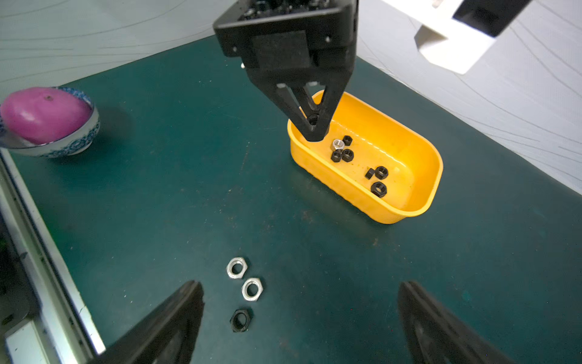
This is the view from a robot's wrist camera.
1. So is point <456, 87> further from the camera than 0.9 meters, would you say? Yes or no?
no
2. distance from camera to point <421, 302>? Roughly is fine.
Its depth is about 0.08 meters.
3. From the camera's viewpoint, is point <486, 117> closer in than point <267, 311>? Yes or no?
no
